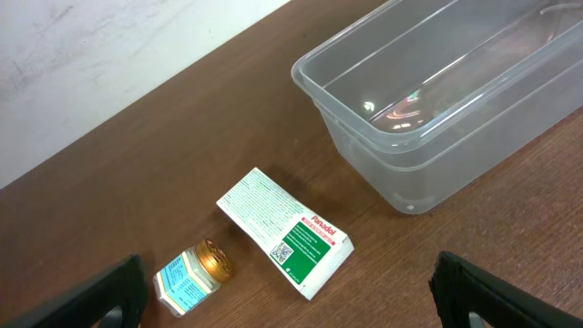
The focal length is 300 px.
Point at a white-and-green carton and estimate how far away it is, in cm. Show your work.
Location: (306, 246)
Endpoints: (264, 250), (307, 207)
Size in pixels = sqrt((307 - 264)^2 + (250 - 207)^2) = 61 px
Actual size: about 4.6 cm
Depth = focal length * actual size / size in pixels = 300 * 4.6 / 61 = 22.6 cm
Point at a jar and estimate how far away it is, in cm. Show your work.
Location: (197, 272)
Endpoints: (176, 258), (207, 296)
Size in pixels = sqrt((207 - 176)^2 + (296 - 258)^2) = 49 px
Actual size: about 3.8 cm
Depth = focal length * actual size / size in pixels = 300 * 3.8 / 49 = 23.3 cm
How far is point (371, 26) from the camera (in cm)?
26.0
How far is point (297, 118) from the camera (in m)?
0.355
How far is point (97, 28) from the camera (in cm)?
48.2
